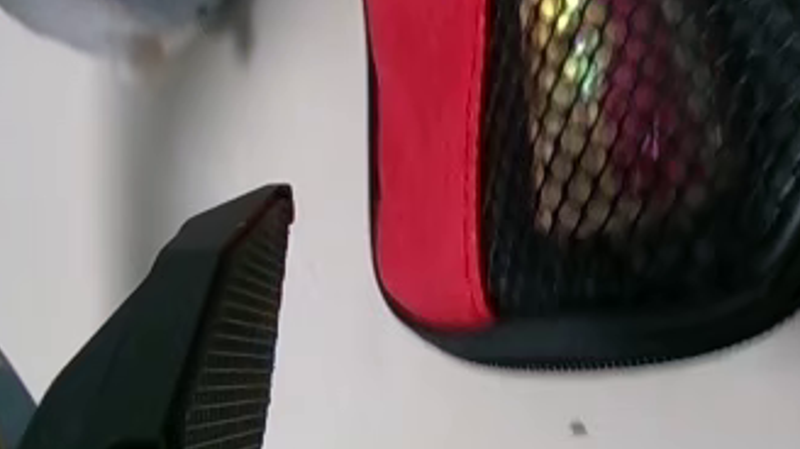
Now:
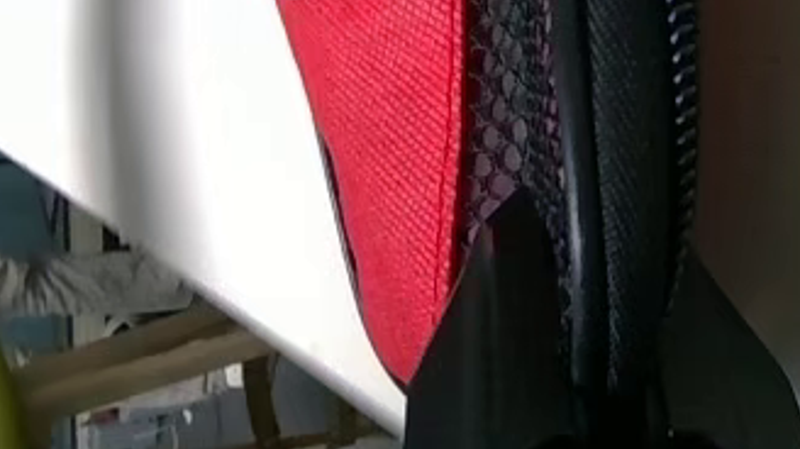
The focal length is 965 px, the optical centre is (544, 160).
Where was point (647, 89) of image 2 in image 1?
moved
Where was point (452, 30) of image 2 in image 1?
moved
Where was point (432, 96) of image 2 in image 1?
moved
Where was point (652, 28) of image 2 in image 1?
moved
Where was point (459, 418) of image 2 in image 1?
on the gripper
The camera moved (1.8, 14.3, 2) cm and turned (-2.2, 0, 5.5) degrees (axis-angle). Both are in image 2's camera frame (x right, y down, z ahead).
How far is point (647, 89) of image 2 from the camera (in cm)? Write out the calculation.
In image 1: it moved, so can't triangulate
Depth by eye ≈ 9.0 cm
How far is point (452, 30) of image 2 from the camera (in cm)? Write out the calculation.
In image 1: it moved, so can't triangulate
Depth by eye ≈ 12.0 cm
